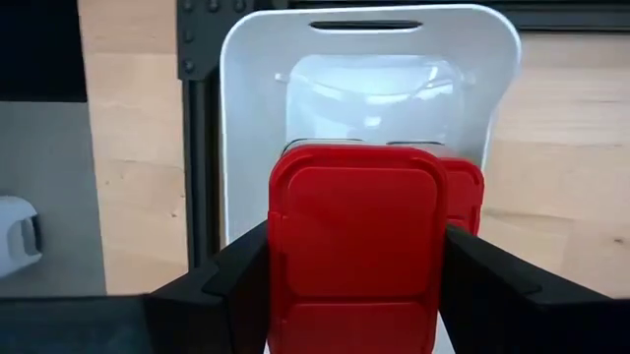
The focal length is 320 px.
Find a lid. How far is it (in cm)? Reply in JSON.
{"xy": [355, 212], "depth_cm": 8.4}
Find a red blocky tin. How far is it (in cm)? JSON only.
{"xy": [355, 245], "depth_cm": 8.4}
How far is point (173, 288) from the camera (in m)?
0.062
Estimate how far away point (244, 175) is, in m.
0.192
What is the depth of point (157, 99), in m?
0.273
